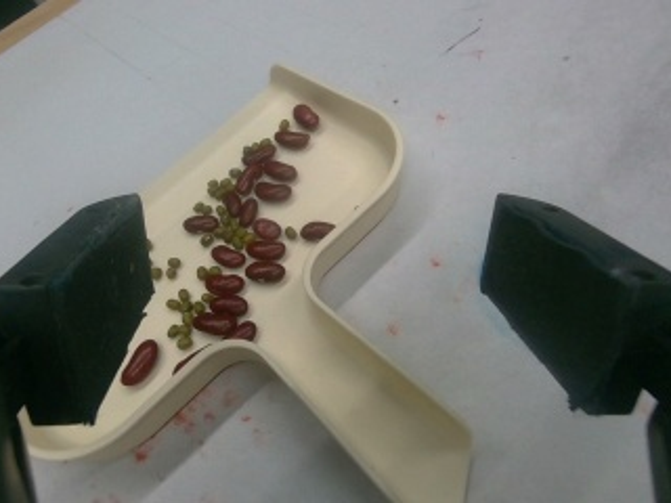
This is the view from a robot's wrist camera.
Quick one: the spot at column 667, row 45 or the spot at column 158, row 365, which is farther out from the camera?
The spot at column 667, row 45.
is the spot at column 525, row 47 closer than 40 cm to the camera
Yes.
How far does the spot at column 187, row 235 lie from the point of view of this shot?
About 19.0 cm.
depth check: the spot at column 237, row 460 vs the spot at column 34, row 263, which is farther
The spot at column 237, row 460.
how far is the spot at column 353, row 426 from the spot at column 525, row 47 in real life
About 18.3 cm.
